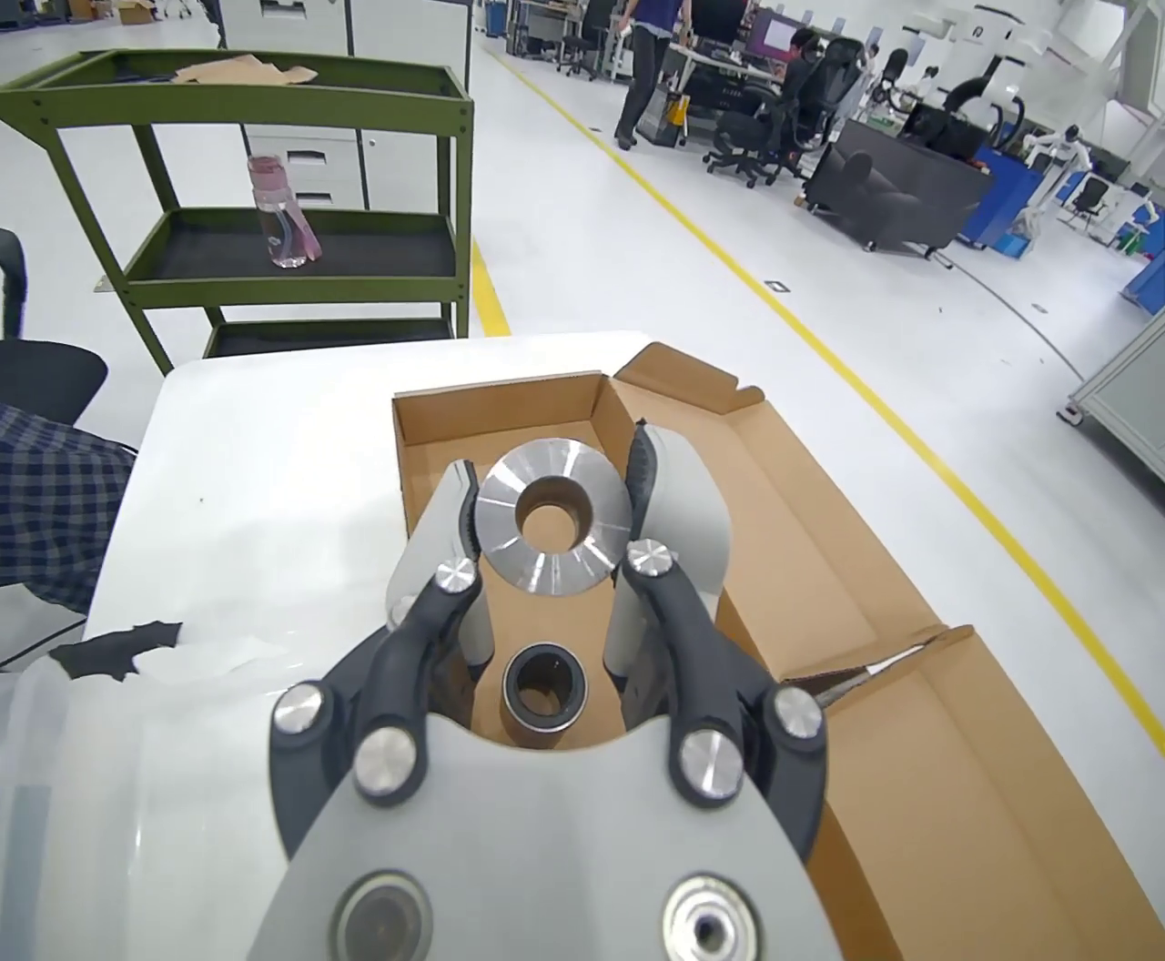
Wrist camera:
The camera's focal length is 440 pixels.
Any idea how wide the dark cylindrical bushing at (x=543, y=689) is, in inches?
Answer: Roughly 1.9 in
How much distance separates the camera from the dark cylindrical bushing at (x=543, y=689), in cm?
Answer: Roughly 30.0 cm
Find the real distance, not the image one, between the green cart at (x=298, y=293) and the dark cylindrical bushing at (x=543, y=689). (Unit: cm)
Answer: Roughly 89.3 cm
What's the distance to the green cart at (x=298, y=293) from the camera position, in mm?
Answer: Roughly 837 mm
